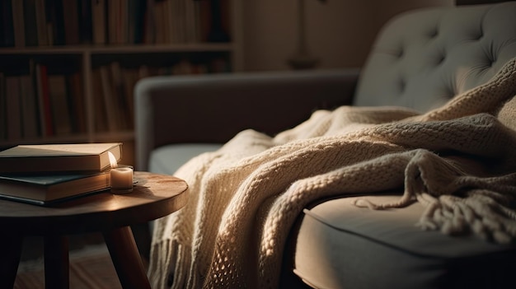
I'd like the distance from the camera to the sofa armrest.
2.71 m

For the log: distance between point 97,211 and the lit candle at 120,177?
0.13 m

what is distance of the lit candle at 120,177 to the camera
1.86 m

